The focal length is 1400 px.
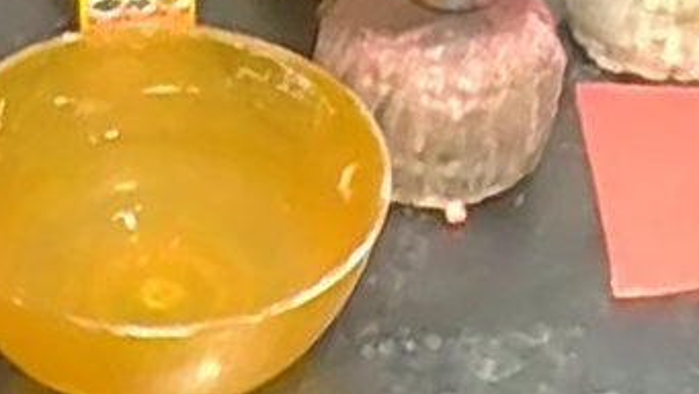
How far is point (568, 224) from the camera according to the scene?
0.426m

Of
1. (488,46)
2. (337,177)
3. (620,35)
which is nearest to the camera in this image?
(337,177)

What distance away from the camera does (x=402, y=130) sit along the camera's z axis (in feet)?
1.325

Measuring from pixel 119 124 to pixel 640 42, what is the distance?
179mm

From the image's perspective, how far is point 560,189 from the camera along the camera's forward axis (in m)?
0.438

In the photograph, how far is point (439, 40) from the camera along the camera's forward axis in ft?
1.323

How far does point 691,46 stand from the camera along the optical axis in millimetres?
458

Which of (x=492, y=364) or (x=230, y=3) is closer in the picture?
(x=492, y=364)

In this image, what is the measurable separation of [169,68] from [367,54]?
0.058 meters

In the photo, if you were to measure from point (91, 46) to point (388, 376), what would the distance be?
0.393 feet

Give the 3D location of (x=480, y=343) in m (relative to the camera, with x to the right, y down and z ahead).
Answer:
(0.037, 0.041, 0.390)

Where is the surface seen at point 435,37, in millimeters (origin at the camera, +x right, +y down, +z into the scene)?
(25, -46, 404)

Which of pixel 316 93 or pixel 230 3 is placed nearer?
pixel 316 93

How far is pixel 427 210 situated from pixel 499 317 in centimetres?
4.3

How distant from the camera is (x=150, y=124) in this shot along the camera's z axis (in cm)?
39.3

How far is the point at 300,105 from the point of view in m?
0.379

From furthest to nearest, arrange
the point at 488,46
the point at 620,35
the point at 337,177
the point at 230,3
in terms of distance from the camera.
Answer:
the point at 230,3 > the point at 620,35 > the point at 488,46 > the point at 337,177

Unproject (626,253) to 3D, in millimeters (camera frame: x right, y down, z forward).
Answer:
(83, 17, 415)

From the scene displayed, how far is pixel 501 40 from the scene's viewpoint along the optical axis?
408mm

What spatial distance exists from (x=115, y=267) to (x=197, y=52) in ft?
0.207

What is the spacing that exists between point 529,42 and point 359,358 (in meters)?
0.107

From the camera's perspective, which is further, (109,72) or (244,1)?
(244,1)

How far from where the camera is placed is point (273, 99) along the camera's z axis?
383mm
